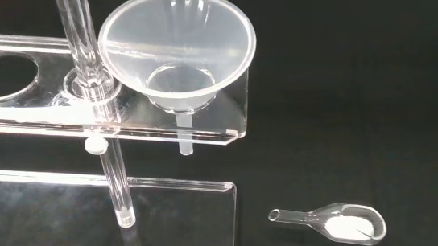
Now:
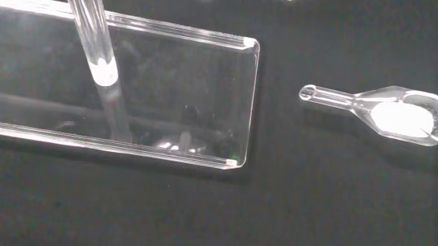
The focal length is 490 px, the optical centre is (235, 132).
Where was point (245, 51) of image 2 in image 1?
[226, 192]
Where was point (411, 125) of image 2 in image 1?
[355, 231]
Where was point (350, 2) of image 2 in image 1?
[299, 150]
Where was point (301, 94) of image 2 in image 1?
[269, 217]
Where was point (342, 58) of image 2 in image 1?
[298, 189]
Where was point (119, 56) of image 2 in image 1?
[135, 206]
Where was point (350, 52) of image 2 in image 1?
[304, 184]
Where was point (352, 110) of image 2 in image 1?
[308, 224]
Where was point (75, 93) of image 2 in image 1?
[105, 236]
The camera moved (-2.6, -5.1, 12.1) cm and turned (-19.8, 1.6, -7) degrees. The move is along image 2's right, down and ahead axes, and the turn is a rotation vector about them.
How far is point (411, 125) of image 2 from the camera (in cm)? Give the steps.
Match in image 1: (355, 231)
Lens distortion: small
Without the rotation = (355, 231) rotated by (19.8, -1.6, 7) degrees = (337, 73)
Disparity in x = 337 - 411 = -74 px
Pixels from centre = 337 - 235 = 102 px
Depth = (focal length * move right - pixels from centre * move ahead) / disparity = (490 * (-2.6) - 102 * 12.1) / (-74) = (-1274 - 1234.2) / (-74) = -2508.2 / (-74) = 33.9 cm
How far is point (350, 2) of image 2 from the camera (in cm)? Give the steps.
Match in image 1: (299, 150)
Lens distortion: small
Without the rotation = (299, 150) rotated by (19.8, -1.6, 7) degrees = (296, -16)
Disparity in x = 296 - 350 = -54 px
Pixels from centre = 296 - 235 = 61 px
Depth = (focal length * move right - pixels from centre * move ahead) / disparity = (490 * (-2.6) - 61 * 12.1) / (-54) = (-1274 - 738.1) / (-54) = -2012.1 / (-54) = 37.3 cm
